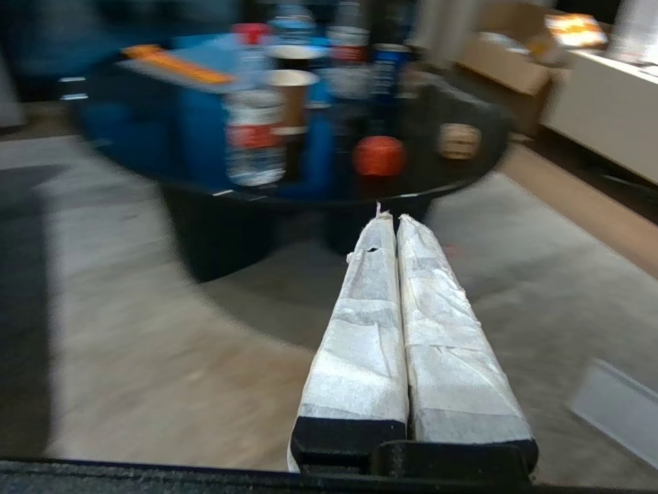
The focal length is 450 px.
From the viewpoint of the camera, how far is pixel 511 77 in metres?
2.131

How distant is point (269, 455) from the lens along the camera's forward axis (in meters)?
0.783

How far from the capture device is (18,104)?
1792 millimetres

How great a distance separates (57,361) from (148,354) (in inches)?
6.66

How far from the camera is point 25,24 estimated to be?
1706 mm

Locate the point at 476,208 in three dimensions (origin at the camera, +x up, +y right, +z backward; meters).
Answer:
(0.125, 0.483, -1.440)

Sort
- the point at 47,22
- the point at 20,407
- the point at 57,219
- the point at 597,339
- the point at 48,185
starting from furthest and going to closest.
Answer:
1. the point at 47,22
2. the point at 48,185
3. the point at 57,219
4. the point at 597,339
5. the point at 20,407

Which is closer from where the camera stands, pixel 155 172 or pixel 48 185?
pixel 155 172

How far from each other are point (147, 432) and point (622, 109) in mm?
1979

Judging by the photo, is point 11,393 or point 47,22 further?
point 47,22

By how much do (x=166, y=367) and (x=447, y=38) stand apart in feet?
7.185

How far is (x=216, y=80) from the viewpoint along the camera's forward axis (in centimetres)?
99.8

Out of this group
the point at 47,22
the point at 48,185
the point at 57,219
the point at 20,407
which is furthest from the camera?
the point at 47,22

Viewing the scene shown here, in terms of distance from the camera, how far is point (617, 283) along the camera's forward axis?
123.2 cm

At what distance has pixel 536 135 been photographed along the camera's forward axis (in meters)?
2.066

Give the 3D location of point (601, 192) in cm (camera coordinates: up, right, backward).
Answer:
(20.9, 105.0, -166.7)

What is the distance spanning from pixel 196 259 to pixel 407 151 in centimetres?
55.2

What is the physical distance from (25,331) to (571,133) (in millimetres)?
2115

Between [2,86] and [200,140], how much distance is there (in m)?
1.291

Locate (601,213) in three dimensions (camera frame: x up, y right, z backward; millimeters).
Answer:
(120, 973, -1543)

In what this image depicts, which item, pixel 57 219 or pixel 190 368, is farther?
pixel 57 219

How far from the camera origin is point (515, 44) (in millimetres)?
2210

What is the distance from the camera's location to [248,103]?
24.19 inches
